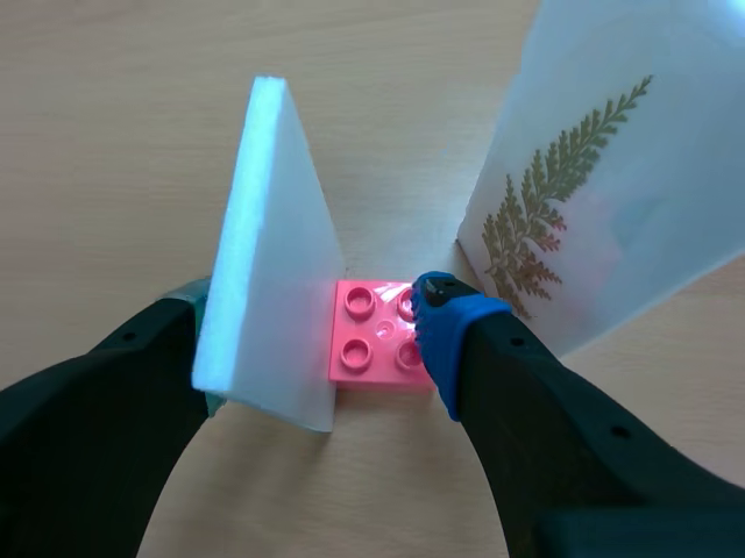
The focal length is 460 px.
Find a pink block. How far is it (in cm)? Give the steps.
Pixel: (374, 349)
Endpoints: (381, 389), (383, 282)
Span in pixels = √((383 - 381)² + (389 - 282)²) = 107 px
Actual span ≈ 3.5 cm
Depth = focal length × actual span / span in pixels = 460 × 3.5 / 107 = 15.0 cm
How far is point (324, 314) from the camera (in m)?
0.106
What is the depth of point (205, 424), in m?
0.158
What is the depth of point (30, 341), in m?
0.170
